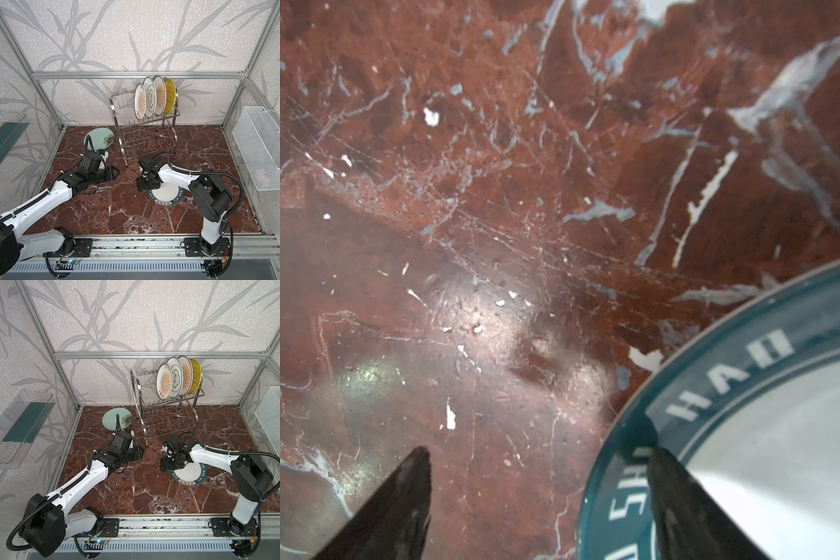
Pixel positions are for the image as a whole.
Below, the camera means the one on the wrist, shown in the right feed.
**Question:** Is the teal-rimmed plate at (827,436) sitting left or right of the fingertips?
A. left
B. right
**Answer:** B

